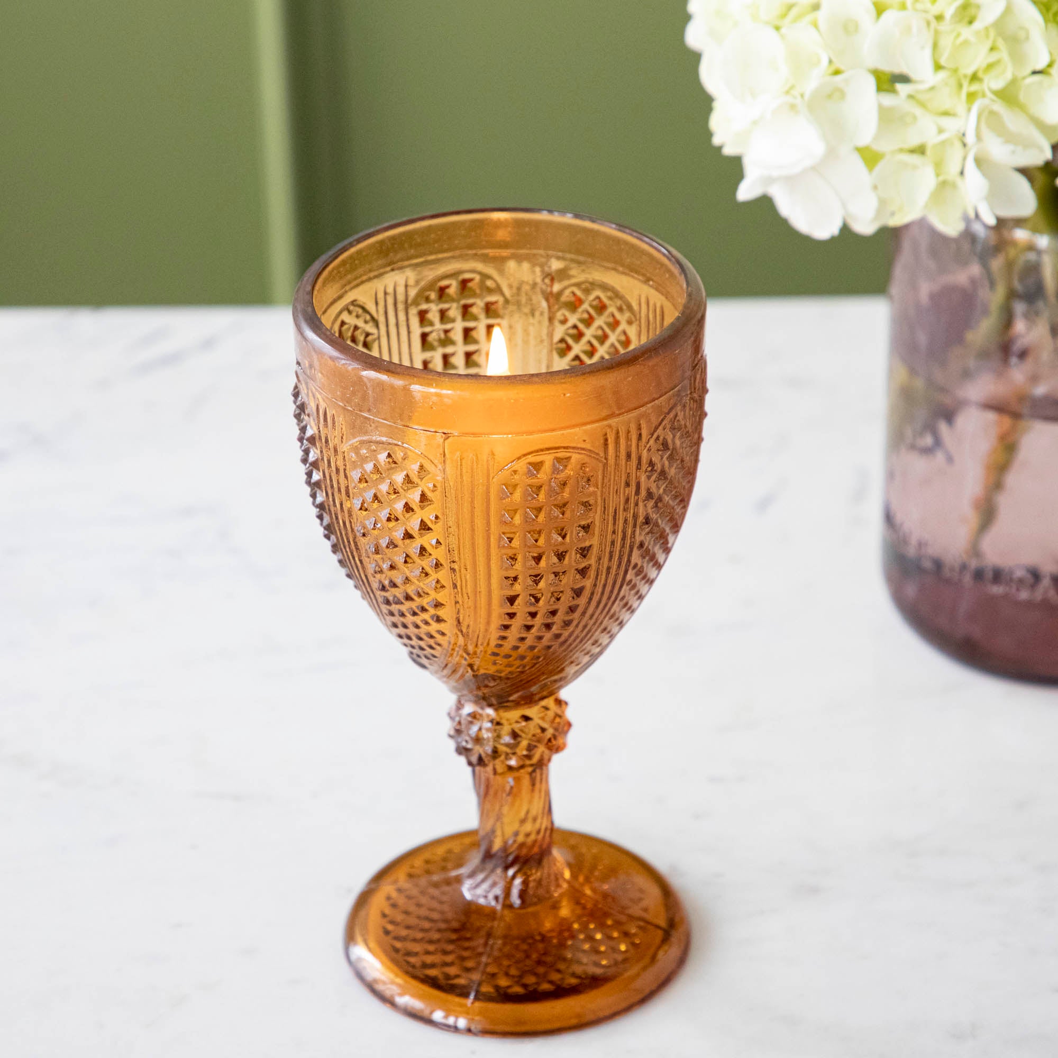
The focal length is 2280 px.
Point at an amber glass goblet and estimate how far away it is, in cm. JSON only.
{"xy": [503, 572], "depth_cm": 45.4}
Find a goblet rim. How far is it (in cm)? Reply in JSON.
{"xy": [480, 381], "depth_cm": 43.7}
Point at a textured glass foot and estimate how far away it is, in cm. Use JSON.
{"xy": [517, 944], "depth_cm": 52.0}
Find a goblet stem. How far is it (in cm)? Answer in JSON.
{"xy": [511, 799], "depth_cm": 52.2}
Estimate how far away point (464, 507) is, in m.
0.447
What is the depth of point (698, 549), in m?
0.684
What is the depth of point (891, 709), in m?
0.608
